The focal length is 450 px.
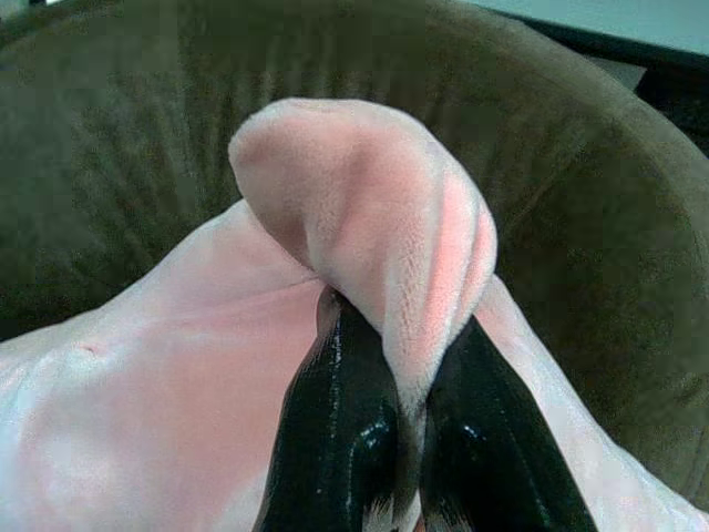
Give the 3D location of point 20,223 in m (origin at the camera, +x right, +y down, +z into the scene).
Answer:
(-0.313, -0.036, 0.421)

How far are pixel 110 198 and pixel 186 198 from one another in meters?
0.073

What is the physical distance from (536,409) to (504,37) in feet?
1.335

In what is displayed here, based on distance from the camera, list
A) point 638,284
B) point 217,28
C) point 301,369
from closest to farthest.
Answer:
point 301,369 → point 638,284 → point 217,28

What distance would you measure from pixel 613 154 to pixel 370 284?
36.3 centimetres

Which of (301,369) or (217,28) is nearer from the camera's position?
(301,369)

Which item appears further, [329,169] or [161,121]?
[161,121]

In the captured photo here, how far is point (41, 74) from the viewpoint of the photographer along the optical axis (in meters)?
0.392

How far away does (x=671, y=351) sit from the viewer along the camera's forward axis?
305mm

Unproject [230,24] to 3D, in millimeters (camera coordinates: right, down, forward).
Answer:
(-115, -220, 416)

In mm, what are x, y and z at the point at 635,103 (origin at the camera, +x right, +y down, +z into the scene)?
(226, -127, 361)

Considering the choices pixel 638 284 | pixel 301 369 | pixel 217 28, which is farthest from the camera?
pixel 217 28

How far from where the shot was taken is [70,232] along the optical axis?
0.450 meters

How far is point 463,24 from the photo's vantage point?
1.299 ft

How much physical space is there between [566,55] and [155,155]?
0.391 metres

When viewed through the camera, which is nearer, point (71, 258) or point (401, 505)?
point (401, 505)

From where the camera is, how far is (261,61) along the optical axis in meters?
0.421

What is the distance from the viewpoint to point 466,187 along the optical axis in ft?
0.238

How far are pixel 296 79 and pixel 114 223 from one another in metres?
0.239

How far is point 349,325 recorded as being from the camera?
6.8 cm

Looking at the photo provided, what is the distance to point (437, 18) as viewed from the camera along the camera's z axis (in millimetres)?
399

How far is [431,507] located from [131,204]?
1.558 ft

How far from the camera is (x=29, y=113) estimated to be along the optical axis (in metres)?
0.395
